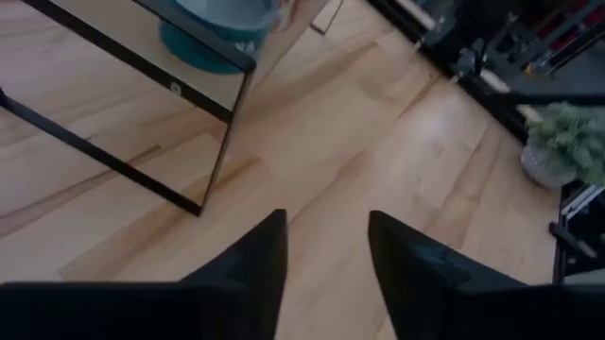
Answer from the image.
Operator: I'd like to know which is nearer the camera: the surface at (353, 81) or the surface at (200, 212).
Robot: That's the surface at (200, 212).
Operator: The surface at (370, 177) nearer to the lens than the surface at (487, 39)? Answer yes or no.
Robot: Yes
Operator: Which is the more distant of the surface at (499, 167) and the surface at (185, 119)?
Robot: That's the surface at (499, 167).
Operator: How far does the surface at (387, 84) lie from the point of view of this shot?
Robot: 54.4 cm from the camera.
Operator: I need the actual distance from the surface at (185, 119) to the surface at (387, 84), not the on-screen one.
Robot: It comes to 36.1 cm.
